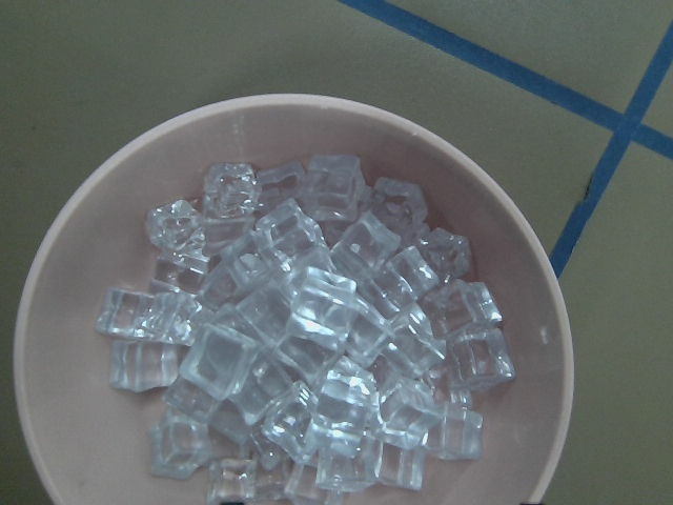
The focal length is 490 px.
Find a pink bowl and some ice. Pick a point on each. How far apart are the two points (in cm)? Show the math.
Pink bowl: pixel (85, 428), depth ≈ 20.4 cm
Ice: pixel (141, 365), depth ≈ 22.2 cm
Offset in the image plane ≈ 2.8 cm
Depth offset = 22.2 - 20.4 = 1.8 cm
Total distance = √(offset in the image plane² + depth offset²) = √(2.8² + 1.8²) = 3.3 cm
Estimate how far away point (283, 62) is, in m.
0.257
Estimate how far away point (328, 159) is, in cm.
21.5
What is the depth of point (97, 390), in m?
0.214
